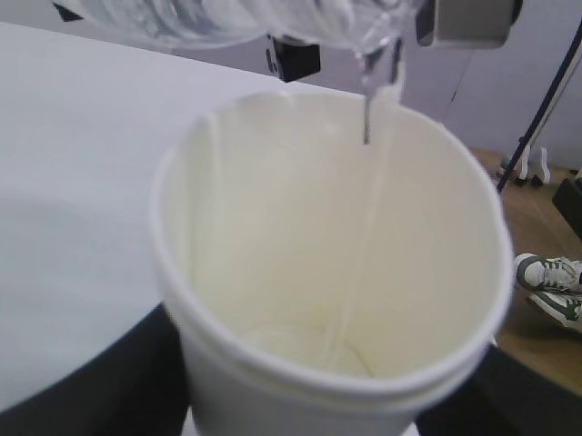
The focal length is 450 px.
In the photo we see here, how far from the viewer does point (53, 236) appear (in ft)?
0.828

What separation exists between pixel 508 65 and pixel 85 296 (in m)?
2.092

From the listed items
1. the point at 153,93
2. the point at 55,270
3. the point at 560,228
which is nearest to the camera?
the point at 55,270

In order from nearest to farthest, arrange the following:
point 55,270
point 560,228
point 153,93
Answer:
1. point 55,270
2. point 153,93
3. point 560,228

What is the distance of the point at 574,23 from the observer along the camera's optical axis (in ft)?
5.953

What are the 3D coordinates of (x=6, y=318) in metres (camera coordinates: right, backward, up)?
(-0.130, -0.206, -0.053)

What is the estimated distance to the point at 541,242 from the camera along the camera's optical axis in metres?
1.713

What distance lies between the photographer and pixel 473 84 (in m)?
1.982

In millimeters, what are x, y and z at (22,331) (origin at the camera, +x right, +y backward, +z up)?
(-121, -203, -58)

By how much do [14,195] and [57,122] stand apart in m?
0.097

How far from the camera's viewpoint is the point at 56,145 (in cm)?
32.4

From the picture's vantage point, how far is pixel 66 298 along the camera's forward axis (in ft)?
0.726

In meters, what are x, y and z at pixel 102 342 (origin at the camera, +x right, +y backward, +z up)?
(-0.086, -0.207, -0.064)

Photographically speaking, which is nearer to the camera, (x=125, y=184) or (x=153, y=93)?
(x=125, y=184)

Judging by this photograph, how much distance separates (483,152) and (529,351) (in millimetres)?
1167

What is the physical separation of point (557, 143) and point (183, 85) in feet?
7.233

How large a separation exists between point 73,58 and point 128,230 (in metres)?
0.270

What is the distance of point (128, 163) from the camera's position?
32.4 cm

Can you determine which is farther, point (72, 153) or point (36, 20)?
point (36, 20)

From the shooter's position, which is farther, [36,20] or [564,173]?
[564,173]

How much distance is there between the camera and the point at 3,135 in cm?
32.1

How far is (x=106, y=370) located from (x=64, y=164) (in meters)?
0.275

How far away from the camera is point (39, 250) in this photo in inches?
9.55
